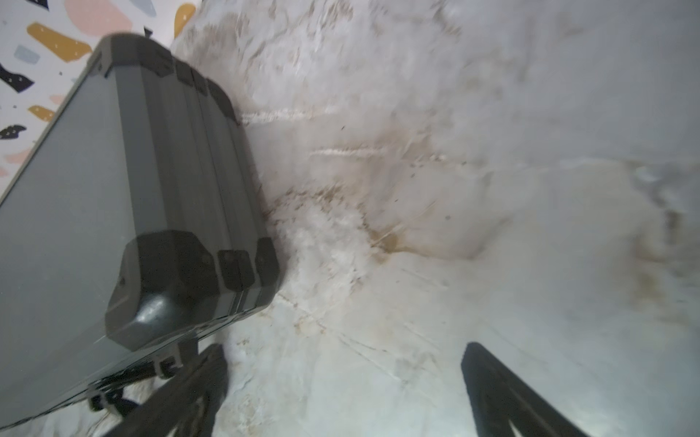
State the distance between the gripper fingertips and the black corner cap located at 164,299.
a: 0.06m b: 0.10m c: 0.02m d: 0.04m
b

